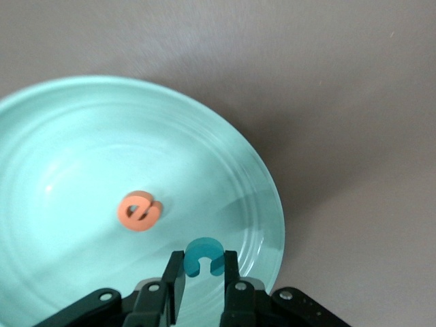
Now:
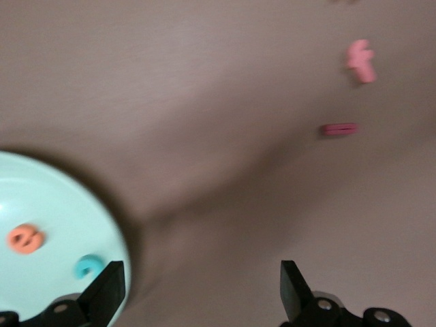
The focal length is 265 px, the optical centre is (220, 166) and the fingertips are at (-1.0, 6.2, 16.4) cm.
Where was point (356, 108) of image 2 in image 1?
out of view
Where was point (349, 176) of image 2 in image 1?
out of view
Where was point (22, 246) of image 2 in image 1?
[137, 222]
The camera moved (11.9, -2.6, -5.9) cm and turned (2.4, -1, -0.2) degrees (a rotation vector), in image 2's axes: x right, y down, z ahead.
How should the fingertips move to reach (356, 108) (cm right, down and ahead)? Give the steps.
Same point in image 1: out of view, so can't triangulate
Depth by eye ≈ 22.1 cm
Right of the camera ≈ 11.5 cm
Down from the camera ≈ -4.9 cm
From the fingertips = (right, down, depth) − fingertips = (11.5, -4.9, 22.1) − (-1.0, 6.2, 16.4) = (12.5, -11.1, 5.7) cm
Between the fingers? no
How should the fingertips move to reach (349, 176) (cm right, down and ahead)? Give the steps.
Same point in image 1: out of view, so can't triangulate
Depth by eye ≈ 23.7 cm
Right of the camera = (x − centre x) × depth ÷ focal length = (349 − 220) × 23.7 ÷ 265 = 11.5 cm
Down from the camera = (y − centre y) × depth ÷ focal length = (176 − 166) × 23.7 ÷ 265 = 0.9 cm
From the fingertips = (right, down, depth) − fingertips = (11.5, 0.9, 23.7) − (-1.0, 6.2, 16.4) = (12.5, -5.3, 7.3) cm
Between the fingers? no
